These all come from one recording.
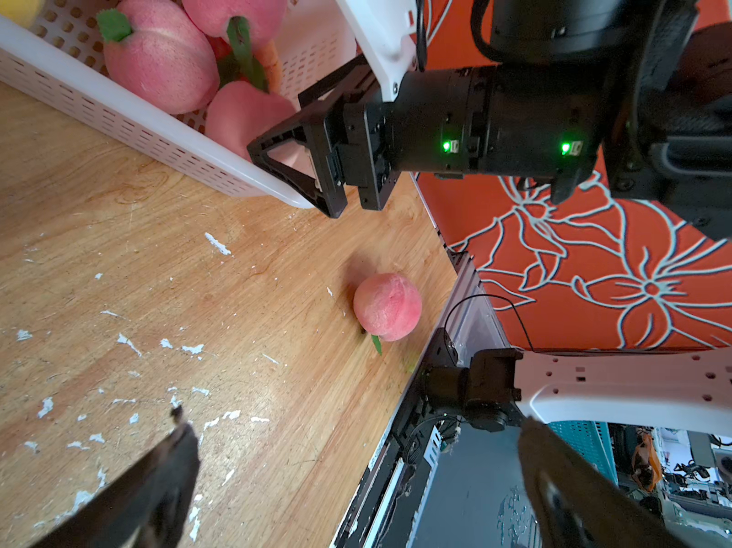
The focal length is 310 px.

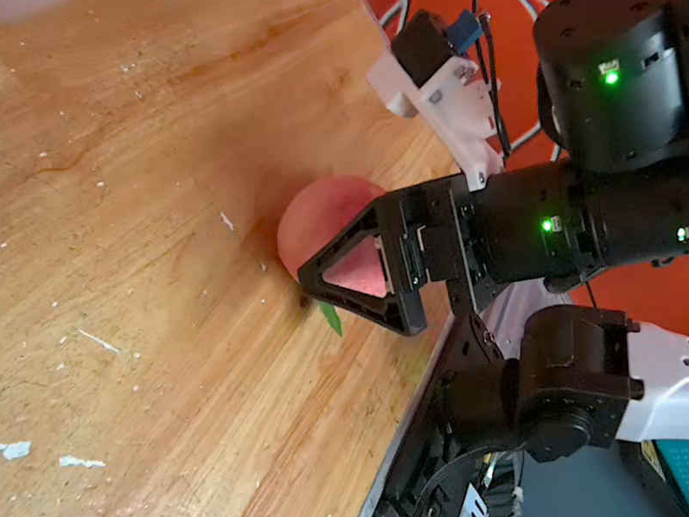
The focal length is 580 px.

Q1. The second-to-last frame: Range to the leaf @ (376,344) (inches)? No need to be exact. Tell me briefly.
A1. Close to 15in.

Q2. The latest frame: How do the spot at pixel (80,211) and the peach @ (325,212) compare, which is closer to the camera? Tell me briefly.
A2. The spot at pixel (80,211), I think.

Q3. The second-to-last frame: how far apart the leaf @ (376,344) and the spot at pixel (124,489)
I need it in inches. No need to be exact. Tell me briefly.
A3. Around 13in.

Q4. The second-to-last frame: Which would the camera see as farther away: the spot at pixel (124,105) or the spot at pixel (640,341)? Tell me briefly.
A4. the spot at pixel (640,341)

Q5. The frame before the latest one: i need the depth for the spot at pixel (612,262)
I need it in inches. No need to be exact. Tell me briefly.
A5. The camera is 22in from the spot at pixel (612,262).

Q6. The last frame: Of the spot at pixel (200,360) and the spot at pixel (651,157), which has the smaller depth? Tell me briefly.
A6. Closer: the spot at pixel (651,157)

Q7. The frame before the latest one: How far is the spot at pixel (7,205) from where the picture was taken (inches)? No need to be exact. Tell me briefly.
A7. About 7in.

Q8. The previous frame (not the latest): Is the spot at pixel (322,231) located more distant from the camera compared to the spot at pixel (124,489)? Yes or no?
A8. yes

